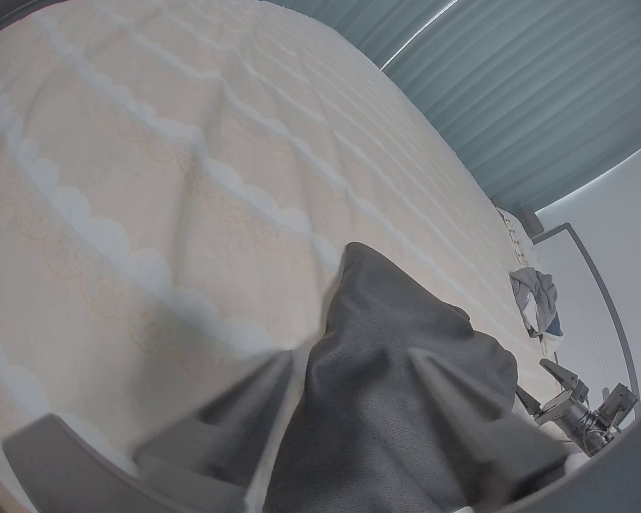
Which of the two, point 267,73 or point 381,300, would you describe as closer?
point 381,300

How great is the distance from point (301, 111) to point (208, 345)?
0.761 ft

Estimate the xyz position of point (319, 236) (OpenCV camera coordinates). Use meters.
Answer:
(-0.001, -0.015, 0.156)

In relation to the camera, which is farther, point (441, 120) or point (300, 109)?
point (441, 120)

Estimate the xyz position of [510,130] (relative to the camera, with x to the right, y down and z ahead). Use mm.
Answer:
(1296, -878, 1001)

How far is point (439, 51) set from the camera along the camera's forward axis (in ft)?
2.810

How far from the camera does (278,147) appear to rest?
0.164m

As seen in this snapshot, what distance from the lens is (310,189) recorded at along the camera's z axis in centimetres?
16.7

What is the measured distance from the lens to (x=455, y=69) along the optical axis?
89.8 cm

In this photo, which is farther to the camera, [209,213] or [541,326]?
[541,326]

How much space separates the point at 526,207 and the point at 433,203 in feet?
6.257

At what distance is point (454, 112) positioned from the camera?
109.8cm

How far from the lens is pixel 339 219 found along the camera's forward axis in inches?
6.88

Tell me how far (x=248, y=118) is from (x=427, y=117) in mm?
1544

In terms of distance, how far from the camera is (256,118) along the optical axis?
0.162 m

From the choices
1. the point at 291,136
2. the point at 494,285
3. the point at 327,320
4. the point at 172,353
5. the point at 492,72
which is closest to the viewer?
the point at 172,353

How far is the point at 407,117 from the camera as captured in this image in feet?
1.909

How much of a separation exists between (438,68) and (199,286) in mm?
1644

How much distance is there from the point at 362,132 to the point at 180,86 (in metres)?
0.238

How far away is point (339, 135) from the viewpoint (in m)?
0.238

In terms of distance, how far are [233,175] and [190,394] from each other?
11.9cm

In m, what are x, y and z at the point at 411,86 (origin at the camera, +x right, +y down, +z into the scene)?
(0.560, -1.107, 1.085)

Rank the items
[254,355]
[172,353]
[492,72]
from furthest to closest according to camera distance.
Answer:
1. [492,72]
2. [254,355]
3. [172,353]
